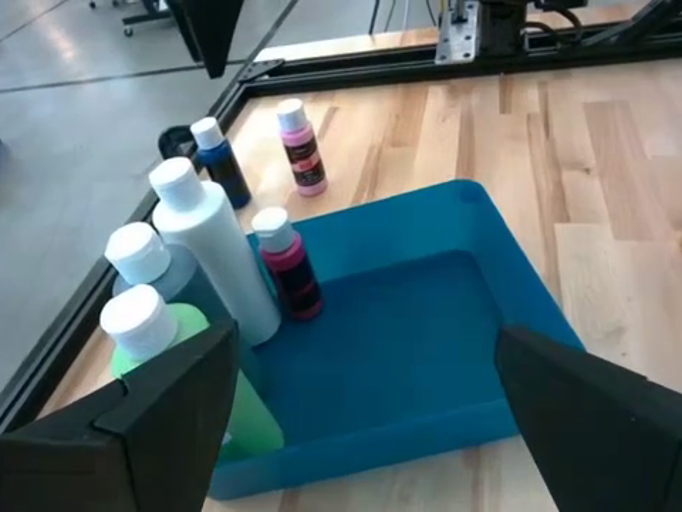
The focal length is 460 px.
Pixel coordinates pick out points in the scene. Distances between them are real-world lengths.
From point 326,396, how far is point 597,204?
290mm

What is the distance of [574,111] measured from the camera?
51.2cm

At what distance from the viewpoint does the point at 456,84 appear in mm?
602

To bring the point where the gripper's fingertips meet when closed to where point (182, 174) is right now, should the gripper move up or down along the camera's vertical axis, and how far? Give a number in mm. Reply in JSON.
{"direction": "up", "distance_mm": 70}

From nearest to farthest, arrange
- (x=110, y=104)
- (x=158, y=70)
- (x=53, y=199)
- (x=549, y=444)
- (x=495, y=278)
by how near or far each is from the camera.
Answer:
(x=549, y=444), (x=495, y=278), (x=53, y=199), (x=110, y=104), (x=158, y=70)

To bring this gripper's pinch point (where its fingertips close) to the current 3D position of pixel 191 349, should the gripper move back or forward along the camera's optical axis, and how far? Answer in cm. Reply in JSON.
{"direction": "back", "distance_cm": 2.2}

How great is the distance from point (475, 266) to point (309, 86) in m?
0.412

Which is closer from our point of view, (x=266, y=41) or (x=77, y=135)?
(x=77, y=135)

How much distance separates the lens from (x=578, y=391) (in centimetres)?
7.8

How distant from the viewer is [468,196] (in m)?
0.368

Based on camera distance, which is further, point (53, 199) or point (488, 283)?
point (53, 199)

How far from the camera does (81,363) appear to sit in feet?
1.315

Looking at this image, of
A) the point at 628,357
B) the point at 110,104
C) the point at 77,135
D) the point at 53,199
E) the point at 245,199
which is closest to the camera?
the point at 628,357

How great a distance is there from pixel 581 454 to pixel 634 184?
42.0 cm

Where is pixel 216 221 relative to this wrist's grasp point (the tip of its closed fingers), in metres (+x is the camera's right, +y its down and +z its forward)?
(-0.085, -0.042, 0.179)

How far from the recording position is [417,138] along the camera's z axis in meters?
0.537

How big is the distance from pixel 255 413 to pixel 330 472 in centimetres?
6.1

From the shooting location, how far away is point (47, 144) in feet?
9.356

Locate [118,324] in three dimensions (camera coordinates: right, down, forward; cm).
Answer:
(-9.6, 3.0, 19.3)

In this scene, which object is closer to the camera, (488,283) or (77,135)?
(488,283)

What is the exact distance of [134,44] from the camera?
380.7 centimetres

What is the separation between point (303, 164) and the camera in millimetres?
475

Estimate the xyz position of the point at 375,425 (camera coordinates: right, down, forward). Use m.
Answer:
(0.023, 0.115, 0.311)

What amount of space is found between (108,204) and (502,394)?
2.337m

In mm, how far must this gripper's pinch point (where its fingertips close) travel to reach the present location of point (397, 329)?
257

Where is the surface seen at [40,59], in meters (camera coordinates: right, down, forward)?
(-2.718, -1.779, 4.044)

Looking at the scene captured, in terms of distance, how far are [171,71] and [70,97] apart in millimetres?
796
